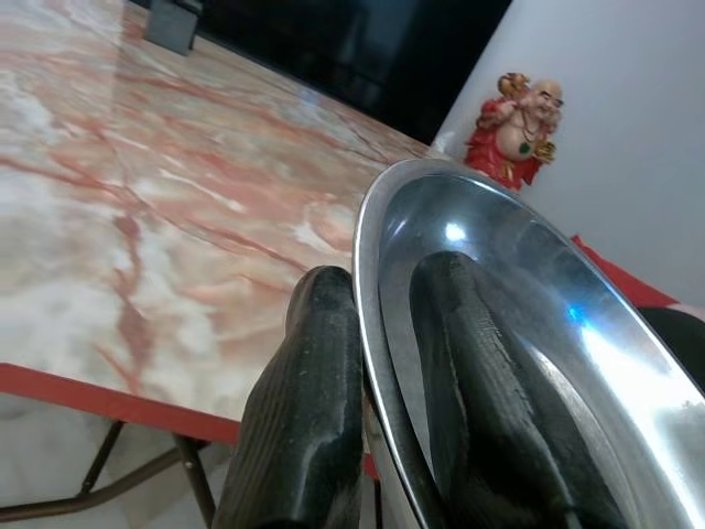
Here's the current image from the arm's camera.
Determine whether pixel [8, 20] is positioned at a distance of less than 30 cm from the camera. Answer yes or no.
No
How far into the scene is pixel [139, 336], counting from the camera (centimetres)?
21.8 cm
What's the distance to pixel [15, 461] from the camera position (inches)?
31.7 in
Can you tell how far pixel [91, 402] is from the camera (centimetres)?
19.3 cm
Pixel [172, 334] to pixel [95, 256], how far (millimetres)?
69 mm
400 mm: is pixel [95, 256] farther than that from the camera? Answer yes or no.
No
